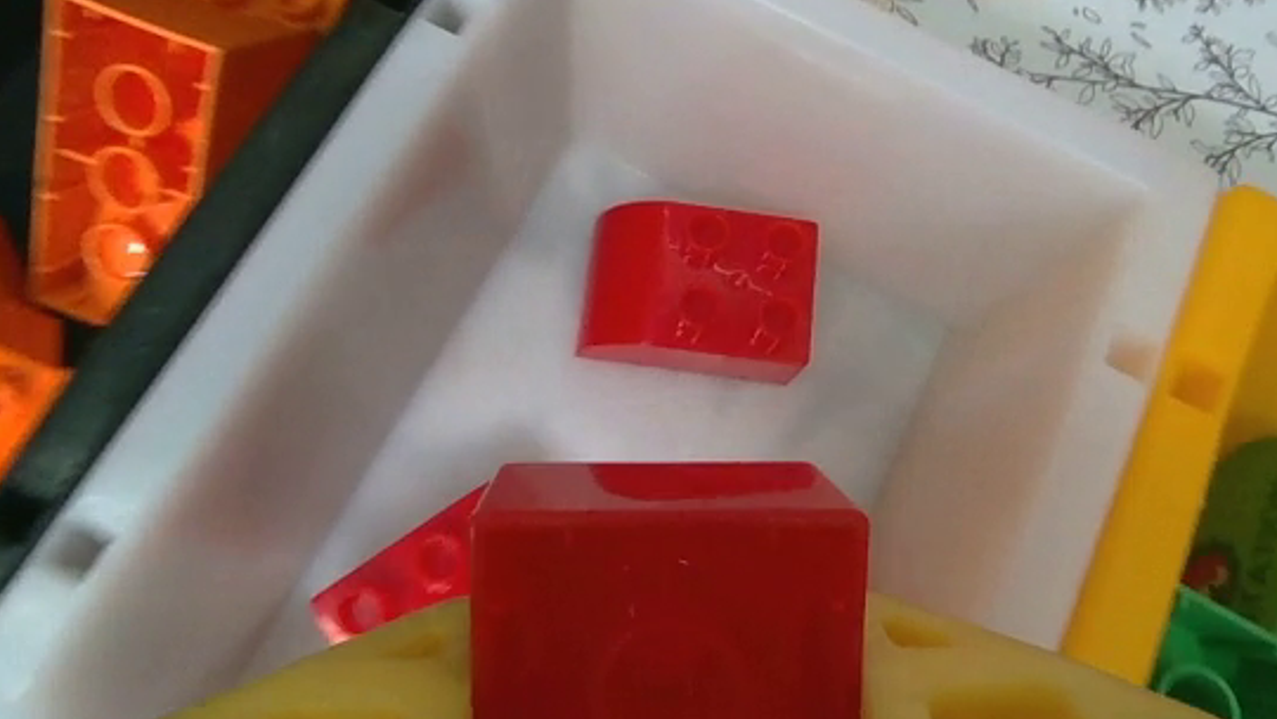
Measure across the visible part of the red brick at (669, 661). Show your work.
Physical span ~ 2.9 cm
Edges: (471, 661), (861, 661)
Span in the image = 861 - 471 = 390 px
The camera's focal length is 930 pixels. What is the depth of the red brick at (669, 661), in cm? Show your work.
Distance = focal length * physical span / span in the image = 930 * 2.9 / 390 = 6.9 cm
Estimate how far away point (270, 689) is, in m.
0.072
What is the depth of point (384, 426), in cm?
18.8
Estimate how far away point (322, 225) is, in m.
0.129
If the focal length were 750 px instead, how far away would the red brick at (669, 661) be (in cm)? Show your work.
Distance = focal length * physical span / span in the image = 750 * 2.9 / 390 = 5.6 cm
